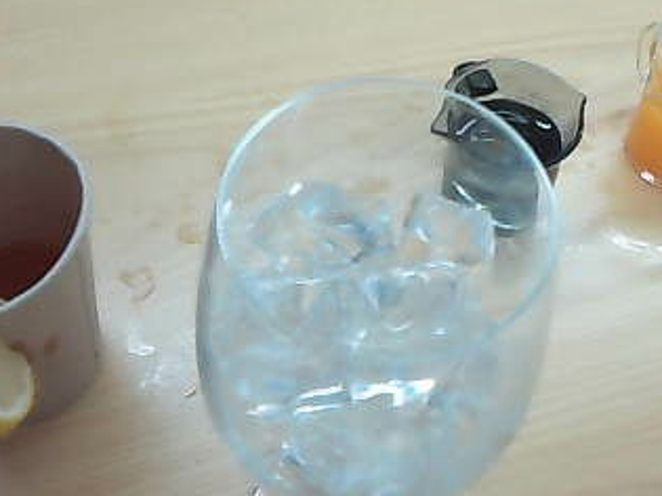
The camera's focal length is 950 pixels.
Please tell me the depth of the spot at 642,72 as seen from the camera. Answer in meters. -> I'd say 0.47 m.
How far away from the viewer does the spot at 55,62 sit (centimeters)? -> About 46 cm from the camera.
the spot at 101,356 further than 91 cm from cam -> Nope.
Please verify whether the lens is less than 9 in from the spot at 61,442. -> Nope.
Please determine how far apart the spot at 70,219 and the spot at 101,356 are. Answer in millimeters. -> Looks like 66 mm.
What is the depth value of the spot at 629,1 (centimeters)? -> Estimated at 50 cm.
